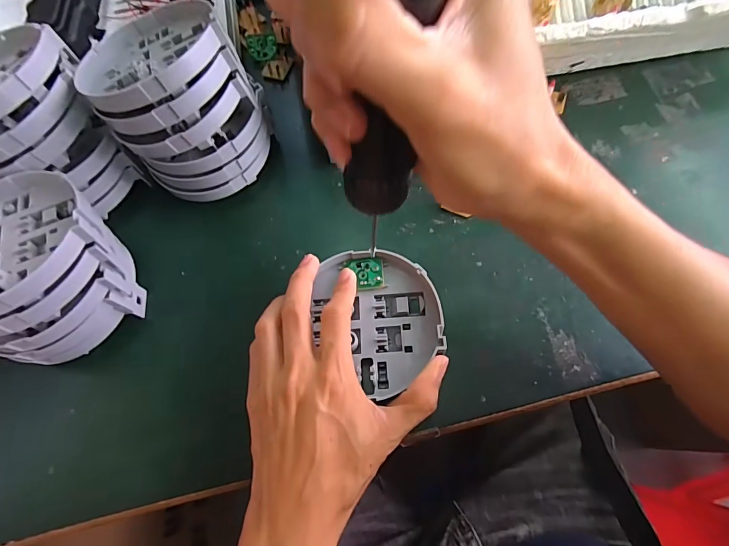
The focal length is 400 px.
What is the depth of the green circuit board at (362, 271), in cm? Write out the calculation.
Endpoints: (343, 267), (382, 267)
Real size ≈ 2.9 cm
Size in the image = 382 - 343 = 39 px
Distance from the camera = focal length · real size / size in the image = 400 · 2.9 / 39 = 29.7 cm
